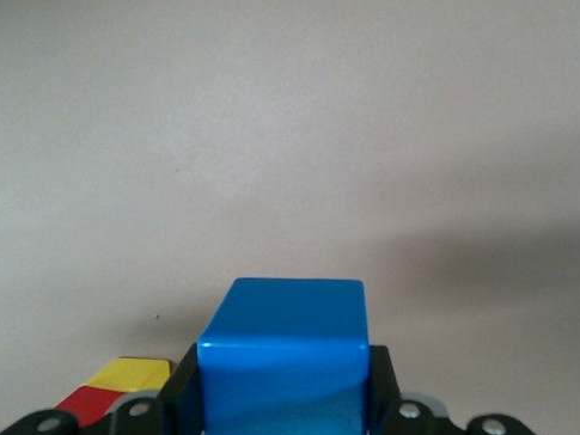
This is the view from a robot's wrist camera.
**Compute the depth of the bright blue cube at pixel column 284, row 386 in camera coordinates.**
It's roughly 5.4 inches from the lens.

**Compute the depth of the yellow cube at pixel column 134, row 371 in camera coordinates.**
It's roughly 14.8 inches from the lens.

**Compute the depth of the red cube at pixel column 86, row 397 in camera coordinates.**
It's roughly 13.5 inches from the lens.

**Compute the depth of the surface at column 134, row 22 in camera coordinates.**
It's roughly 13.6 inches from the lens.

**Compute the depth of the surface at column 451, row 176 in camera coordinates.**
It's roughly 12.3 inches from the lens.

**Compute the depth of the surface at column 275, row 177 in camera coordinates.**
It's roughly 13.5 inches from the lens.

